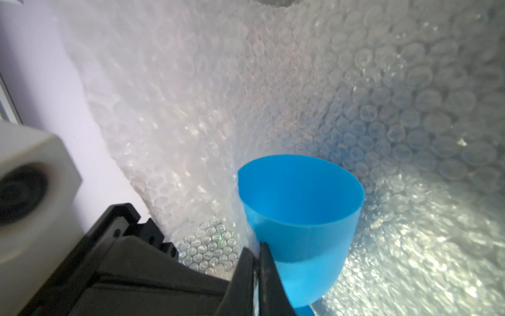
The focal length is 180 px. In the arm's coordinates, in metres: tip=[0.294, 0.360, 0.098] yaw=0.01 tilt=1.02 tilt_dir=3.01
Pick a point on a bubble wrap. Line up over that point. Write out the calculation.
Bubble wrap: at (367, 84)
Where the gripper would land: (348, 203)
Offset right in the image ≈ -0.002 m
Offset up in the image ≈ 0.080 m
Image right, in the arm's axes = (cos(yaw), sin(yaw)) = (cos(0.01), sin(0.01)) = (1.000, 0.010)
Image up, in the arm's axes = (-sin(yaw), cos(yaw)) = (-0.010, 1.000)
Move = offset right · image right + offset up · image up = -0.002 · (1.000, 0.010) + 0.080 · (-0.010, 1.000) = (-0.003, 0.080) m
Goal = tip + move = (0.294, 0.360) + (-0.003, 0.080) = (0.291, 0.440) m
Distance to move = √((-0.003)² + 0.080²) = 0.080 m
Lined up before the move (within 0.02 m)? 0.080 ≥ 0.02, so no
